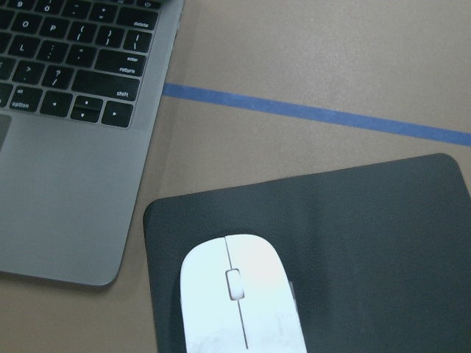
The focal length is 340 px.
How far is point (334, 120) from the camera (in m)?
0.234
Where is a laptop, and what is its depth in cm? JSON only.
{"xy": [84, 62], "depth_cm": 22.4}
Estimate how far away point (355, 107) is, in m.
0.238
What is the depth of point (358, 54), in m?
0.251
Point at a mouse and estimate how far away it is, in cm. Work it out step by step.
Location: (238, 301)
Opposite edges: (180, 293), (293, 293)
Apparent size = 293 − 180 = 113 px
True size ≈ 5.7 cm
Depth = focal length × true size / apparent size = 340 × 5.7 / 113 = 17.2 cm
